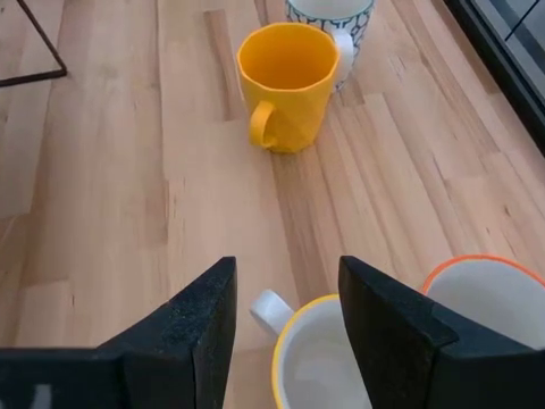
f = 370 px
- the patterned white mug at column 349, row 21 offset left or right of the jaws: Right by 7 cm.
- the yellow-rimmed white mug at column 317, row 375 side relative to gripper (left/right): Right.
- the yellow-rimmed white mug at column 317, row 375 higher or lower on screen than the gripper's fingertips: Lower.
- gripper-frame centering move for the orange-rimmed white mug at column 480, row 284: Right by 13 cm, then down by 7 cm.
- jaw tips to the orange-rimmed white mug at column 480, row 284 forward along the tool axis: 10 cm.
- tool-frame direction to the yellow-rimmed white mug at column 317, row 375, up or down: Down.
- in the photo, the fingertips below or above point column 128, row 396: Above.
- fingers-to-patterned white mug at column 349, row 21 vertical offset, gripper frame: Up by 10 cm.
